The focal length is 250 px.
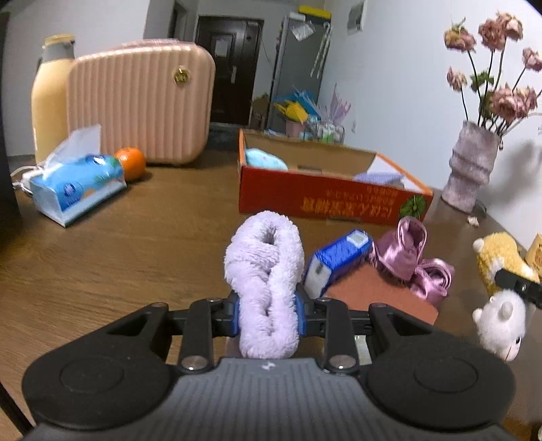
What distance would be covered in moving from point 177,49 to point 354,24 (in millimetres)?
2198

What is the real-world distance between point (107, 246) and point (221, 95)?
4780 mm

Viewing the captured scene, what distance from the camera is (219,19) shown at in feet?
11.146

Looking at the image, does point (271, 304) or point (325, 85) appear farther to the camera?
point (325, 85)

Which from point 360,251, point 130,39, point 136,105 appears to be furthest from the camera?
point 130,39

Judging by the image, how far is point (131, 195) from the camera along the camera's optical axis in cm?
35.5

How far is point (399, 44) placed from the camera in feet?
3.637

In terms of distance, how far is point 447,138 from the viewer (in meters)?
0.849

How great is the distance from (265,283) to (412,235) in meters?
0.185

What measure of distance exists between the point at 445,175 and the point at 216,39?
4555 mm

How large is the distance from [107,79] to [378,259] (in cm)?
52.5

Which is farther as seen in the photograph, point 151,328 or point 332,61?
point 332,61

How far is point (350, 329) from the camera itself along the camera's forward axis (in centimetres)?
7.9

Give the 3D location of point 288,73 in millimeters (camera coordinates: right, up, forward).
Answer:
(226, 1797, 2592)

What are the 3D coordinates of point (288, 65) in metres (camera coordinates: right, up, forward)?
(0.224, 1.884, 2.528)

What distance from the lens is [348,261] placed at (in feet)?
0.712

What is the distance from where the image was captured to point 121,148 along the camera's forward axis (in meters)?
0.422

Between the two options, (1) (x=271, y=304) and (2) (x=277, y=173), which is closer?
(1) (x=271, y=304)

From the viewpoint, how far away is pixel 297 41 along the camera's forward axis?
236.6 centimetres

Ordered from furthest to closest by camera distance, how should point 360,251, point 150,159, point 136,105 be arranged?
1. point 150,159
2. point 136,105
3. point 360,251

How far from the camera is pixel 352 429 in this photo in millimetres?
36

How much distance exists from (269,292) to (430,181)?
1157mm

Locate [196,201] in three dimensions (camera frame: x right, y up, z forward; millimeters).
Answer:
(-109, 37, 367)
